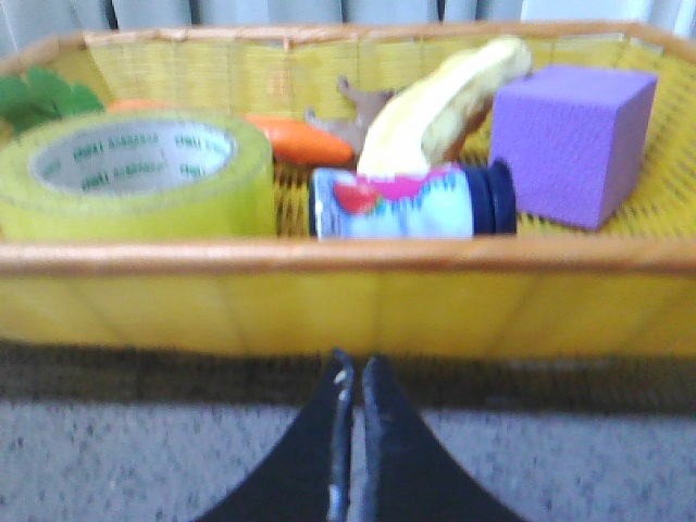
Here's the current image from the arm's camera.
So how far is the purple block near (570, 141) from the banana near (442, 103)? Around 7.1 cm.
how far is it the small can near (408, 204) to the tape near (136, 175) Approximately 14.6 cm.
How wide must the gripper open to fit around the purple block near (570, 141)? Maybe 8.1 cm.
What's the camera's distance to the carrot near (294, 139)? I'd say 30.4 cm.
